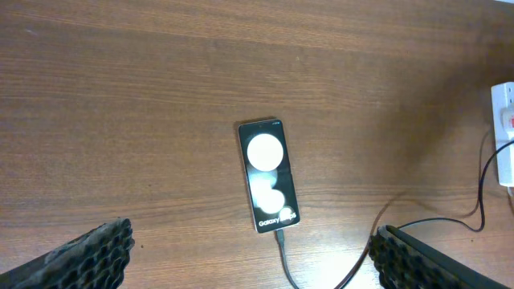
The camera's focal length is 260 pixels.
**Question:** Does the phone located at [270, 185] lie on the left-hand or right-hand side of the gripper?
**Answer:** right

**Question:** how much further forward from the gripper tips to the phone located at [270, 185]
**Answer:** 25.8 cm

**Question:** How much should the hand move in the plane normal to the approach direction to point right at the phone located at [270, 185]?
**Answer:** right 2.0 cm, down 15.7 cm

